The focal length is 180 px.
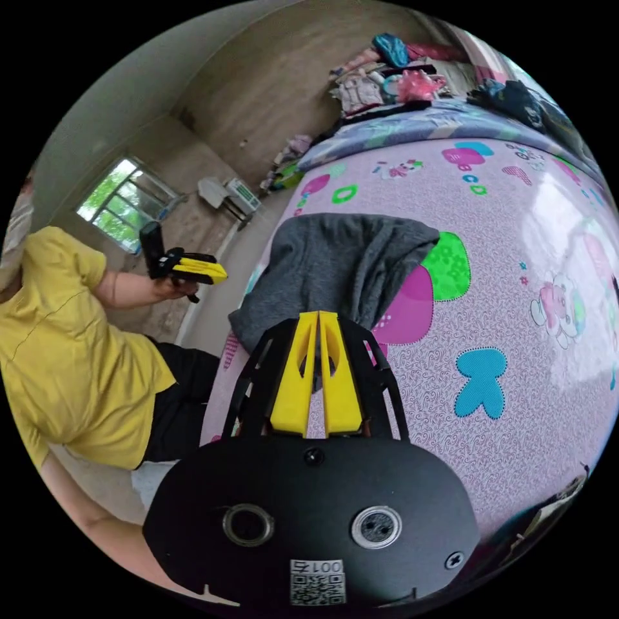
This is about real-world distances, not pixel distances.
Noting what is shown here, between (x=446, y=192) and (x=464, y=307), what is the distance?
31.7 cm

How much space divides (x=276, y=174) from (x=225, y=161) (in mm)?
1252

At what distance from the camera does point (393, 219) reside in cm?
32.3

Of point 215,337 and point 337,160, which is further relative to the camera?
point 215,337

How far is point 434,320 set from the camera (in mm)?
247

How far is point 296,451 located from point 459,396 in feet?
0.849

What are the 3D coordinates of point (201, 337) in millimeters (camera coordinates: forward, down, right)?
(2172, 285, -1482)

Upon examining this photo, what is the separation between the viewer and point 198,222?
2.478 m

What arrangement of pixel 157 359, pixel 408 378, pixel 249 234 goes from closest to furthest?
pixel 408 378 → pixel 157 359 → pixel 249 234

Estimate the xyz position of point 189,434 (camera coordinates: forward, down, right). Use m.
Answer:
(0.401, 0.355, -0.365)

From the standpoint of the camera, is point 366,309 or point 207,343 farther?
point 207,343

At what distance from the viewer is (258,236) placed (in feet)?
7.903

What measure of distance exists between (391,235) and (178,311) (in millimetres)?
2989

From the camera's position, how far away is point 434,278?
0.269 m

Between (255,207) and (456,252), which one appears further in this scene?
(255,207)

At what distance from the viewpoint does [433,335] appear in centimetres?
23.9

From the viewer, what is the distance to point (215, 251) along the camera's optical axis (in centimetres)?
279.1

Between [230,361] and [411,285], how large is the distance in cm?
48.0

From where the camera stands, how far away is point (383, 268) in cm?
29.8

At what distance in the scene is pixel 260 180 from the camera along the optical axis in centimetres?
299.0

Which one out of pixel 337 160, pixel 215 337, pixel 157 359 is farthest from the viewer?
pixel 215 337

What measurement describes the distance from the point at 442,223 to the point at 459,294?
0.172 meters

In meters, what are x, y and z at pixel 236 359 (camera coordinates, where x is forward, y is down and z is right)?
(0.461, 0.117, -0.203)
